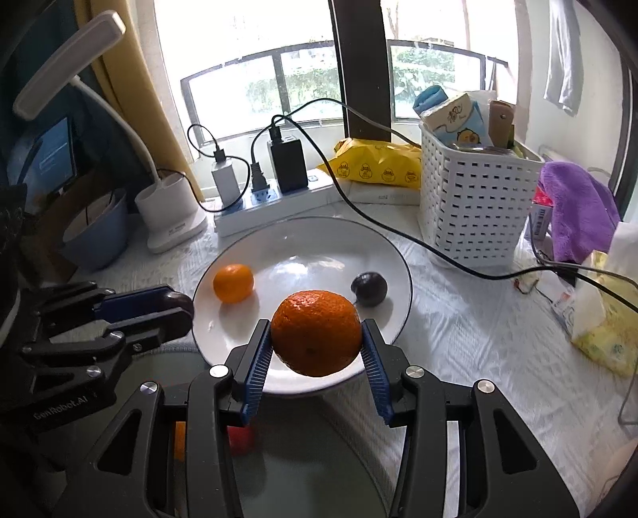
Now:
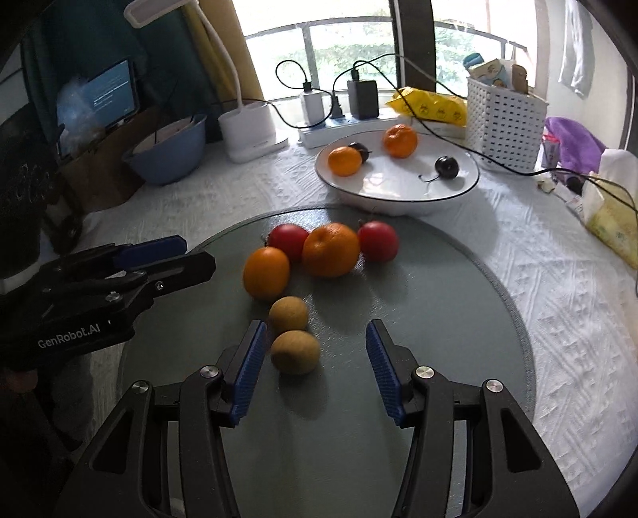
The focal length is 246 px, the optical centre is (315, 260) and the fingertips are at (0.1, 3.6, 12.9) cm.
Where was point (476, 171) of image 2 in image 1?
[410, 291]
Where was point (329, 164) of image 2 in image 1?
[214, 289]
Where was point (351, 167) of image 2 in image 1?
[240, 293]
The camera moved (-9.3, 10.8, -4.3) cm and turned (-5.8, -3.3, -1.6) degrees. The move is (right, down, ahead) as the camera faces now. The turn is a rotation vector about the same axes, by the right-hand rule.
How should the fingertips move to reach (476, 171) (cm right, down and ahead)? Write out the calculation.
In image 1: (410, 291)
Lens distortion: too large to triangulate
Depth by eye ≈ 19.9 cm
Right of the camera ≈ 16.4 cm
Down from the camera ≈ -9.1 cm
From the fingertips = (right, down, depth) - fingertips = (16.4, -9.1, 19.9) - (0.1, 3.6, 12.9) = (16.3, -12.7, 7.0) cm
Would the fingertips close on that exact spot? no
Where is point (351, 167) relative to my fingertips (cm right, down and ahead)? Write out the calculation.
In image 1: (240, 293)
Lens distortion: too large to triangulate
Depth by eye ≈ 25.1 cm
Right of the camera ≈ 3.9 cm
Down from the camera ≈ -10.1 cm
From the fingertips = (right, down, depth) - fingertips = (3.9, -10.1, 25.1) - (0.1, 3.6, 12.9) = (3.8, -13.7, 12.2) cm
Would the fingertips close on that exact spot? no
